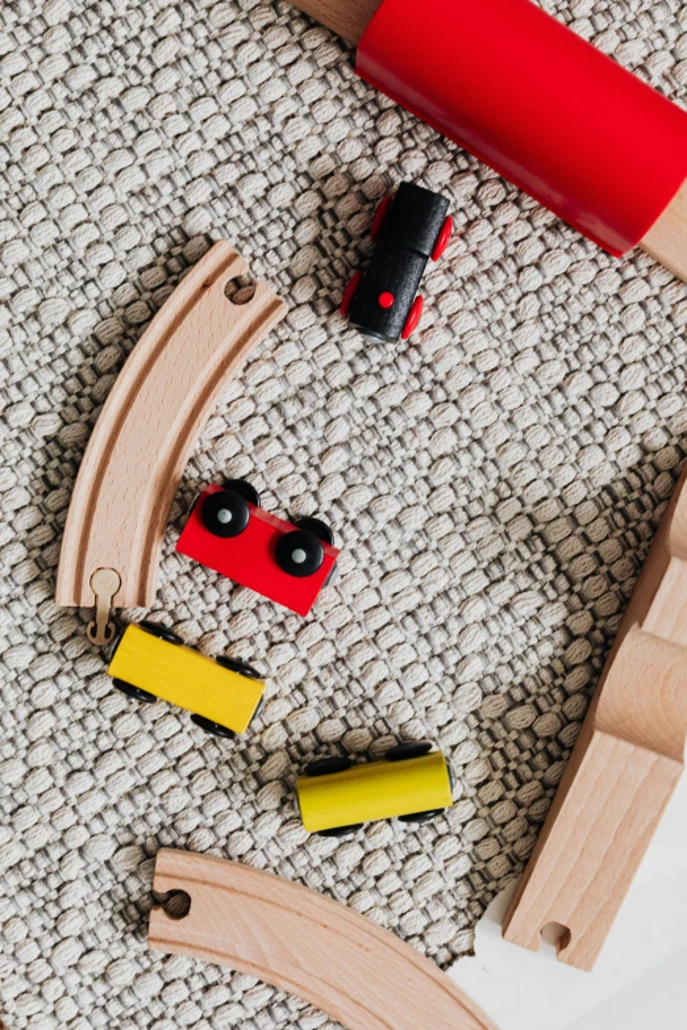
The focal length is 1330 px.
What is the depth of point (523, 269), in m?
0.55
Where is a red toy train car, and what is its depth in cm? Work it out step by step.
Position in the image: (259, 546)
Opposite edges: (191, 511), (327, 579)
Apparent size = √((327 − 191)² + (579 − 511)²) = 152 px
Actual size ≈ 6.0 cm
Depth = focal length × actual size / apparent size = 1330 × 6.0 / 152 = 52.5 cm
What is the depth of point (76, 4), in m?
0.55
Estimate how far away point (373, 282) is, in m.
0.53
